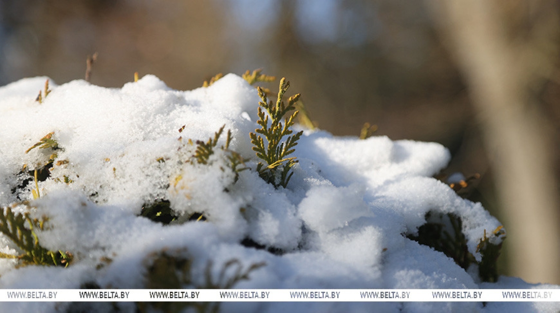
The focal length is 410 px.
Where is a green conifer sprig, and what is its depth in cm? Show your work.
Position in the image: (276, 137)
Opposite edges: (275, 186), (283, 78)
Apparent size = √((283 − 275)² + (186 − 78)²) = 108 px
True size ≈ 6.0 cm
Depth = focal length × true size ÷ apparent size = 410 × 6.0 ÷ 108 = 22.8 cm
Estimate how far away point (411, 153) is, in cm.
31.2
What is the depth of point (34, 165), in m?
0.230
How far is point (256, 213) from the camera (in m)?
0.203
